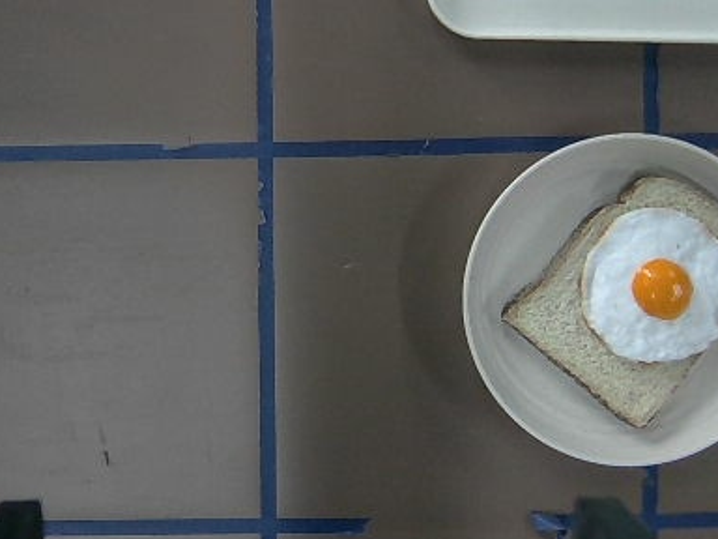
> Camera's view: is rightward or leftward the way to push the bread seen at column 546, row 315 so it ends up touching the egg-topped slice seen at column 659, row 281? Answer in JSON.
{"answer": "rightward"}
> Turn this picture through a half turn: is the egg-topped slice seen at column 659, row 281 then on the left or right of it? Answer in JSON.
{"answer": "left"}
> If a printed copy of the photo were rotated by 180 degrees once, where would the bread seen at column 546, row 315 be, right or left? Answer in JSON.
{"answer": "left"}
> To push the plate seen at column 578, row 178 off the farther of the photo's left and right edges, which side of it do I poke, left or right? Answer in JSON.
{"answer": "right"}
